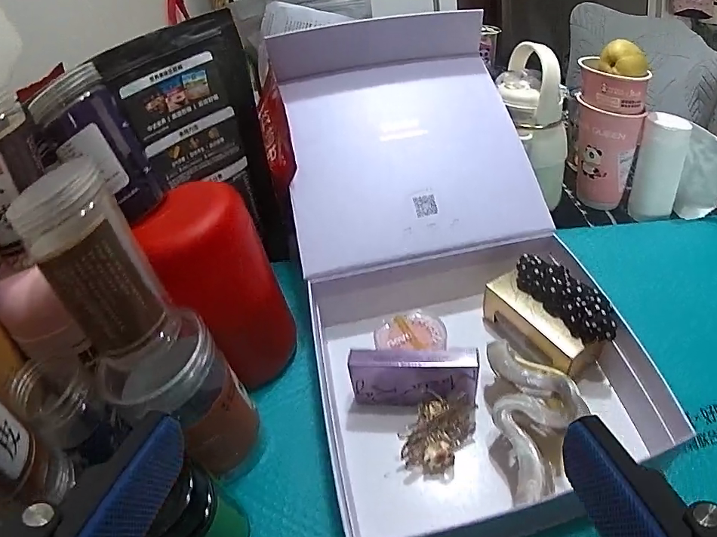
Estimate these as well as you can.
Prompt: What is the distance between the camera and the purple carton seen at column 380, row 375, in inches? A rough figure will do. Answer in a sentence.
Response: The estimated depth of the purple carton seen at column 380, row 375 from the camera is 12 inches.

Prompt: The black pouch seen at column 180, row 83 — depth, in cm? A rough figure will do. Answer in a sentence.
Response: Relative to the camera, the black pouch seen at column 180, row 83 sits at a depth of 34 centimeters.

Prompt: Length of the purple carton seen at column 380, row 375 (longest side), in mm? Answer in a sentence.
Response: In the real world, the longest dimension of the purple carton seen at column 380, row 375 is about 88 millimeters.

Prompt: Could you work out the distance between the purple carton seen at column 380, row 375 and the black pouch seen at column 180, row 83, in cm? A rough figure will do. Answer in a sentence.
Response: Measured in 3D, the distance from the purple carton seen at column 380, row 375 to the black pouch seen at column 180, row 83 is 28 centimeters.

